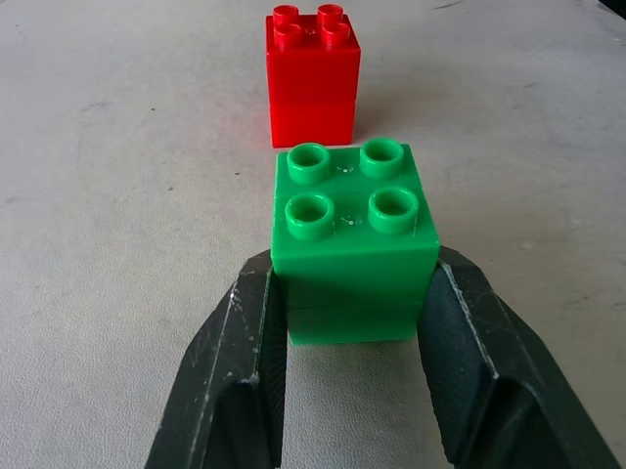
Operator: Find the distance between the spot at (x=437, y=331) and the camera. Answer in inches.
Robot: 3.2
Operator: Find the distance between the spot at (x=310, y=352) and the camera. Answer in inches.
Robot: 3.8
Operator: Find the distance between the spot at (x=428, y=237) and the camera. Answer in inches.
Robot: 3.0
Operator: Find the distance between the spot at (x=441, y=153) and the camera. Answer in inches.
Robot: 6.1
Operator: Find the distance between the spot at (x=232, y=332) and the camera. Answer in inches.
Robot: 2.6
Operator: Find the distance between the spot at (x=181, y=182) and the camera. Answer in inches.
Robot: 5.7
